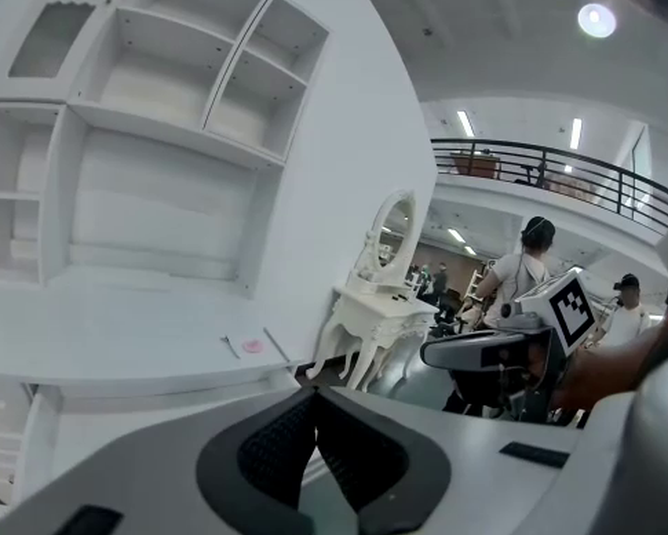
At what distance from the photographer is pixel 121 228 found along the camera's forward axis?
1.772 feet

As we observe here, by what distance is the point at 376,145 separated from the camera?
1296mm

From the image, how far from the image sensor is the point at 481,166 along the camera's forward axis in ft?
11.57

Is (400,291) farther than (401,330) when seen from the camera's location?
Yes

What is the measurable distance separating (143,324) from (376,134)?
1.54m

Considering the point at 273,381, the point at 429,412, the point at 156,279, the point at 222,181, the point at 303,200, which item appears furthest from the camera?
the point at 303,200

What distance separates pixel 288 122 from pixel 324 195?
49.0 cm

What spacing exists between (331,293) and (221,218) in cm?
87.2

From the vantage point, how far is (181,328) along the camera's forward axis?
421 mm

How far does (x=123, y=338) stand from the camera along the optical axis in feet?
0.97

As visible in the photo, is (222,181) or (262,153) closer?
(262,153)

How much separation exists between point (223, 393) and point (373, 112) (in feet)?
5.31

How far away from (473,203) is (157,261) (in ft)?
14.83

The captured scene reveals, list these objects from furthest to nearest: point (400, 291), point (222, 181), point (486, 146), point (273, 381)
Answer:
point (486, 146) → point (400, 291) → point (222, 181) → point (273, 381)

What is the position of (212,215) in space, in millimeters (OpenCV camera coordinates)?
(-498, -224, 775)

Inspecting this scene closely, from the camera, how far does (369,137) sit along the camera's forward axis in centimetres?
123.5

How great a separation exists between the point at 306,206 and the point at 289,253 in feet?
0.87

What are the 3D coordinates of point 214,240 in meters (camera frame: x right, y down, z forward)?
(-0.508, -0.122, 0.803)

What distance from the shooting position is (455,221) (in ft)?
16.03

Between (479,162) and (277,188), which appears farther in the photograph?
(479,162)

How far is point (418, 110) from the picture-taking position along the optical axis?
150.6cm

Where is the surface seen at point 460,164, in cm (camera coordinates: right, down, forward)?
(265.1, -215.2, 386.2)

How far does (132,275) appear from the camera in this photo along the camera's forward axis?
1.795 feet
